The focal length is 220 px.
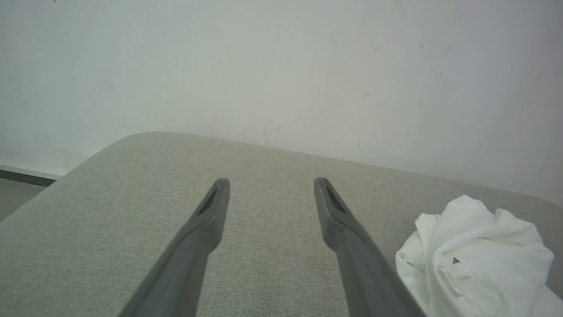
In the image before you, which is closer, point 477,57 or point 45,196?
point 45,196

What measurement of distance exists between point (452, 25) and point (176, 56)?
0.641 meters

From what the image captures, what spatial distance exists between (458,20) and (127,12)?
74.0 centimetres

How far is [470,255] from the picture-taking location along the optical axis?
0.659 ft

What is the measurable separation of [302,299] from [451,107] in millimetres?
614

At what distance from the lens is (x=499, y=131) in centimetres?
57.8

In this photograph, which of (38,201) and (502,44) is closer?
(38,201)

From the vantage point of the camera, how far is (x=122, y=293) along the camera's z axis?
18.0 cm

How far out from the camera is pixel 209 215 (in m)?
0.083

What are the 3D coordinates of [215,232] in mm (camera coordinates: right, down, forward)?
(-25, 31, 84)

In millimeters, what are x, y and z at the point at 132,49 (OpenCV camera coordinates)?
(-354, -247, 511)

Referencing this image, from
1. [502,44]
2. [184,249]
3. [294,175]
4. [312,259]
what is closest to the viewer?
[184,249]

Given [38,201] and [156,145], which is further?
[156,145]

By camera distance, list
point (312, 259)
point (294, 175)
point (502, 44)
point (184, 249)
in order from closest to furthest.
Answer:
point (184, 249), point (312, 259), point (294, 175), point (502, 44)

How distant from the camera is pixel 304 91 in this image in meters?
0.546

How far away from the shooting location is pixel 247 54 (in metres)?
0.511

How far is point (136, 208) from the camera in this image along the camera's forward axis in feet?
0.858

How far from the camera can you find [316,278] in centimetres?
20.7

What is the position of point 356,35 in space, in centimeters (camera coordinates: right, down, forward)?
(17.3, -26.6, 48.5)

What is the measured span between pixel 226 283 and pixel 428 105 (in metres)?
0.611

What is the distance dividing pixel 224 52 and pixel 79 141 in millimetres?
532

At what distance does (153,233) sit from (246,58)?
16.70 inches

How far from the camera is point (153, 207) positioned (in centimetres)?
26.5
